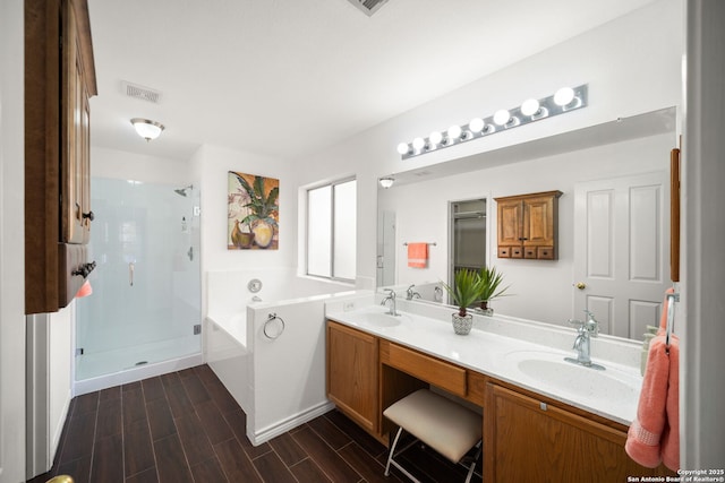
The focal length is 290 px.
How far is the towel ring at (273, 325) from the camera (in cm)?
196.2
